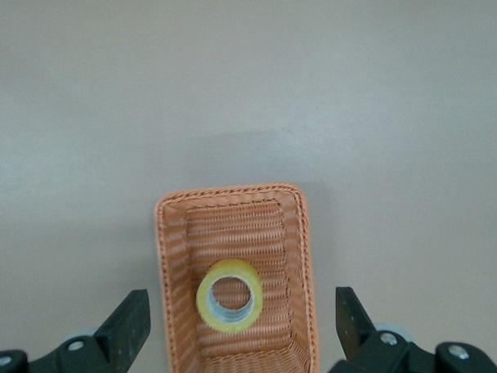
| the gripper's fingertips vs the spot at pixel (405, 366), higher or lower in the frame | Higher |
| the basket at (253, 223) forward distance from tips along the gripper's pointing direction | 15.6 inches |
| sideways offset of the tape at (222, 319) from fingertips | Left by 2.1 inches |
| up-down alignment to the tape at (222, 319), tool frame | Down by 8.5 inches |
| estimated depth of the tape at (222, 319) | 20.6 inches |
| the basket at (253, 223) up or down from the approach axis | Down |
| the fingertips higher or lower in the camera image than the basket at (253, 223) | Lower |
